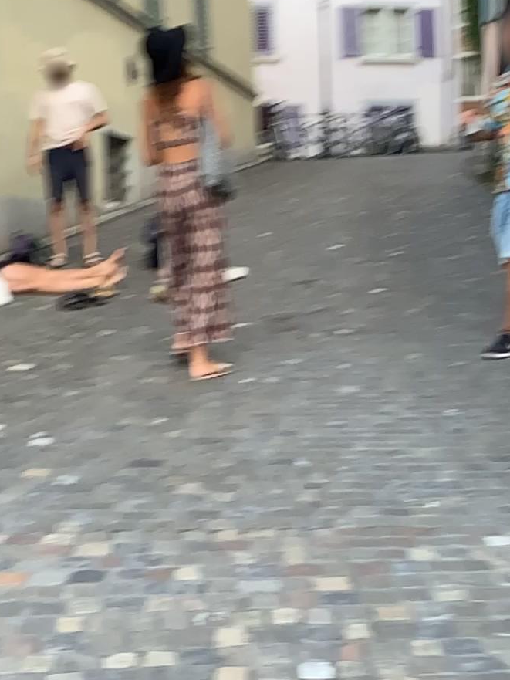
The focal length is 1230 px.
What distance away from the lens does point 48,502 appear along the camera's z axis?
416 cm

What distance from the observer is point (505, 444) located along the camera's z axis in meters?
4.78

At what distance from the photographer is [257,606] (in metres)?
3.31

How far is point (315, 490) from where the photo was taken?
428cm

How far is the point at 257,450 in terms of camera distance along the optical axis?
4.77 meters

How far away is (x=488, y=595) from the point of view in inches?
131
